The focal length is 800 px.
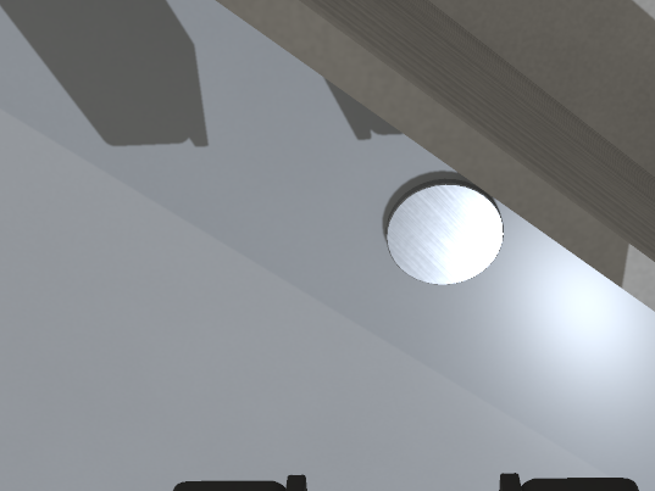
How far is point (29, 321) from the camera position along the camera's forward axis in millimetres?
147

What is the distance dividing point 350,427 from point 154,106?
2.86 inches

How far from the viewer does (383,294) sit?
14.0 centimetres

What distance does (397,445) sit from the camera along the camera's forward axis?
15.9 cm

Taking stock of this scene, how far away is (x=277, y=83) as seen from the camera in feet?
0.398

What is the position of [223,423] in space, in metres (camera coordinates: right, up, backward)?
(-0.020, -0.035, -0.158)

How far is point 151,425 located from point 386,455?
4.7 centimetres

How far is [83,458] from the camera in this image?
0.164 m

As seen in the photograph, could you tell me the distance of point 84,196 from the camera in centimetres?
13.3

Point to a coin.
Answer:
(444, 232)

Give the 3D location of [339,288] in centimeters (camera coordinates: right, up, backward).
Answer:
(0.2, -0.7, -14.0)

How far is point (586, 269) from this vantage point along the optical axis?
13.5 cm

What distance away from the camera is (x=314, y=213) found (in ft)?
0.435
